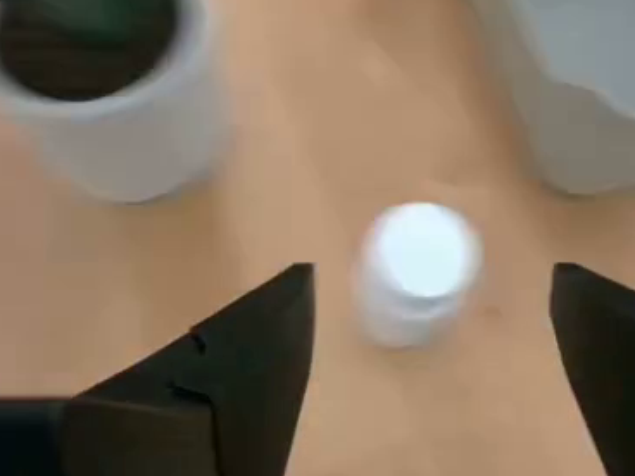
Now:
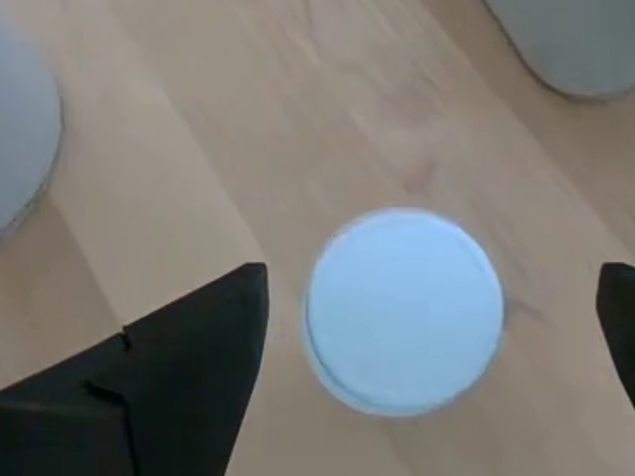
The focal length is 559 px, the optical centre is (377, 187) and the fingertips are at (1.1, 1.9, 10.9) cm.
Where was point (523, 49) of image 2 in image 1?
[533, 153]
